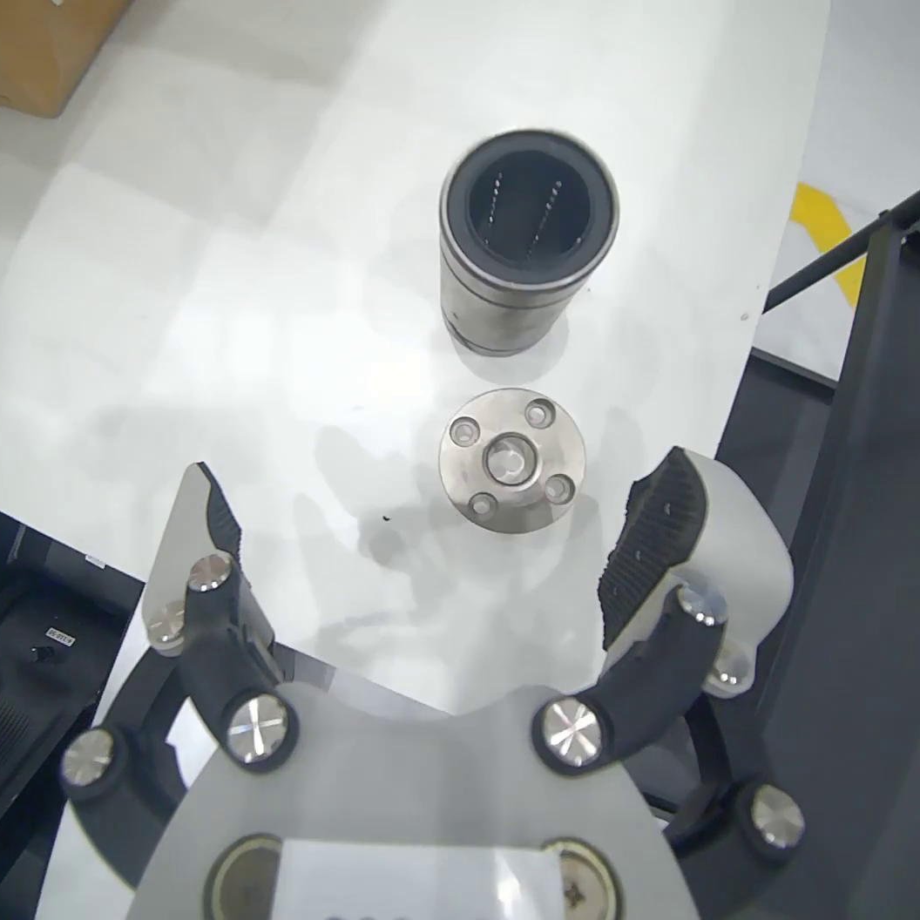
**Question:** Who is nearer to the camera, the grey metal cylinder or the round steel flange?
**Answer:** grey metal cylinder

**Question:** Tell me how wide the round steel flange is. I need it in meters. No need to be exact. Number only.
**Answer:** 0.06

